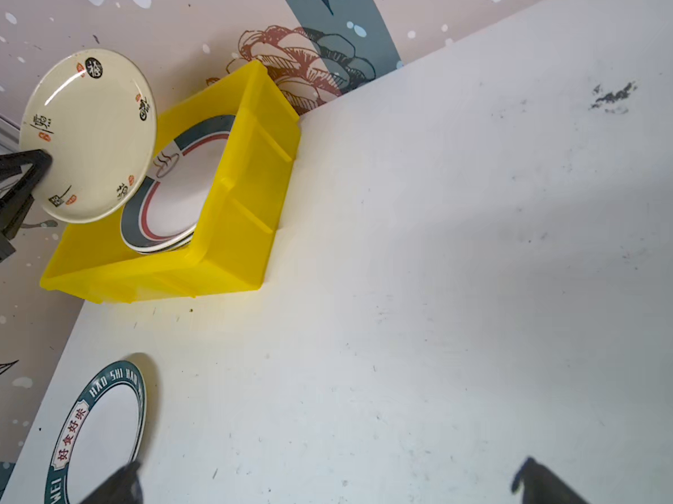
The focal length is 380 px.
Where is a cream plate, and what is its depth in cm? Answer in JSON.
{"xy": [90, 112], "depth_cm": 36.5}
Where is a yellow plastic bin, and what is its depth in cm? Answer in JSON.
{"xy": [86, 249], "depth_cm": 58.4}
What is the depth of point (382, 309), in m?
0.32
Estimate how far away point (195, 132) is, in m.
0.52
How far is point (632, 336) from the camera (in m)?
0.22
